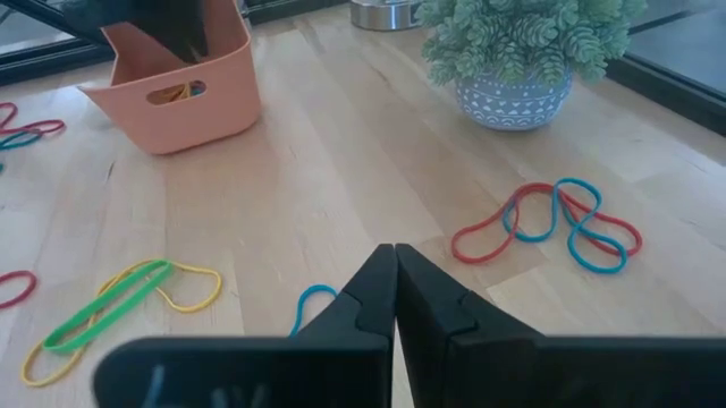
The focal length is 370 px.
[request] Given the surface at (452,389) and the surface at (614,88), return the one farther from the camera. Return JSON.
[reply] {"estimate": "surface at (614,88)"}
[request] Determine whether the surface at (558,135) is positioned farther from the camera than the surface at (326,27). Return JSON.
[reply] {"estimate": false}
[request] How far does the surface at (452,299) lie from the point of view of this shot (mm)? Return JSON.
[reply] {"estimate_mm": 70}
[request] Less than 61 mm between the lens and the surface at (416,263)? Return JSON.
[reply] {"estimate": false}
